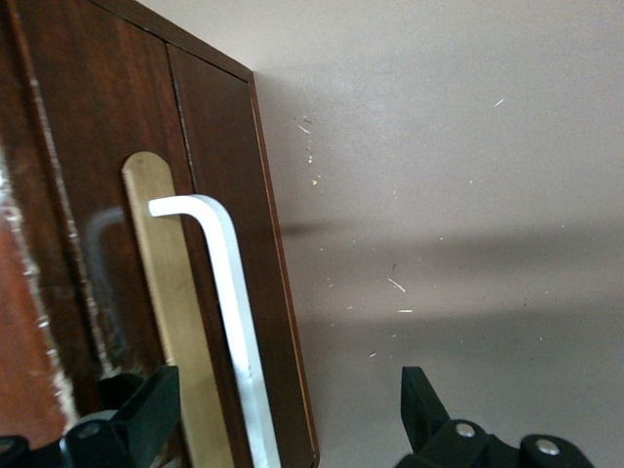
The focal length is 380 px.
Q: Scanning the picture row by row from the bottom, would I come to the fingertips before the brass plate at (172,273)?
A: Yes.
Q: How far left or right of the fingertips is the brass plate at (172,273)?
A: Best guess: 5.2 centimeters left.
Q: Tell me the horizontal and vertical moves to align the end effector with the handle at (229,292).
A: It needs 2.5 centimeters left and 4.0 centimeters up.
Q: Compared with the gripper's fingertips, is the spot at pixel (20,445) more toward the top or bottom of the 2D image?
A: The spot at pixel (20,445) is closer to the bottom edge than the gripper's fingertips.
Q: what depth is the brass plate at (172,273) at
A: That's 16.5 centimeters.
